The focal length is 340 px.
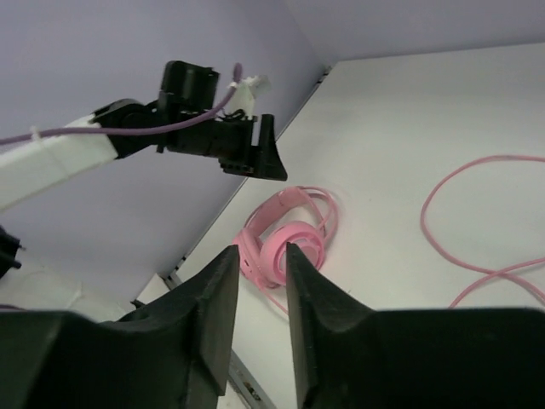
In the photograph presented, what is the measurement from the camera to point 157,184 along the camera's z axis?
31.11 inches

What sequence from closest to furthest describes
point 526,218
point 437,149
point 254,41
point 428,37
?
point 526,218
point 437,149
point 428,37
point 254,41

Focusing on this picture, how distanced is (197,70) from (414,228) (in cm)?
36.9

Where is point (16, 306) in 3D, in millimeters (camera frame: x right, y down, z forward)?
(-322, 124, 416)

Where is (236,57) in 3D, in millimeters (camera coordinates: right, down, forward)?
(-91, -357, 801)

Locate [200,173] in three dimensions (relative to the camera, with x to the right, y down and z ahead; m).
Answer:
(-0.183, -0.084, 0.838)

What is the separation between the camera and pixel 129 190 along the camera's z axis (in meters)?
0.760

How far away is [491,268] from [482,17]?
1.461 feet

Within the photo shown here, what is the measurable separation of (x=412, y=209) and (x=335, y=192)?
0.158m

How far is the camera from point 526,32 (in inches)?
21.45

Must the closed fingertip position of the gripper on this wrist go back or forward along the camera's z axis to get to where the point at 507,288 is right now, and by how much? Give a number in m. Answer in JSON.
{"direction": "forward", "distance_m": 0.223}

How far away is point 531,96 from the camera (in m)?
0.488

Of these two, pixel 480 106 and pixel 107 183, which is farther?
pixel 107 183

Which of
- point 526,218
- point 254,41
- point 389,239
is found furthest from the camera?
point 254,41

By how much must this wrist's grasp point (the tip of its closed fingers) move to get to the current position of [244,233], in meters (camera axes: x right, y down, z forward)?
(-0.044, 0.026, 0.421)

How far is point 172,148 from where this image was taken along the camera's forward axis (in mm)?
444

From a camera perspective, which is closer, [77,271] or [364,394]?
[364,394]

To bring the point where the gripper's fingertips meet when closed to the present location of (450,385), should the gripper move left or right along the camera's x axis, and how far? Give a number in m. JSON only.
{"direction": "right", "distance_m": 0.020}

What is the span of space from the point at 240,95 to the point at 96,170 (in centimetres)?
40.6

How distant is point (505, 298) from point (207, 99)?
429mm

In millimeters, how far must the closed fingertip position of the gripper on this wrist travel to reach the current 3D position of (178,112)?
331

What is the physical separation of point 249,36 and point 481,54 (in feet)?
1.631

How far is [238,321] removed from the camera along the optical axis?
23.32 inches

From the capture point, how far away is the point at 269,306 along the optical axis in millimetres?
570

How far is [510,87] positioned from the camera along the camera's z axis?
52.1 cm

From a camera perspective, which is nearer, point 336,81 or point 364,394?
point 364,394

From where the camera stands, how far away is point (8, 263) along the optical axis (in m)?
0.396
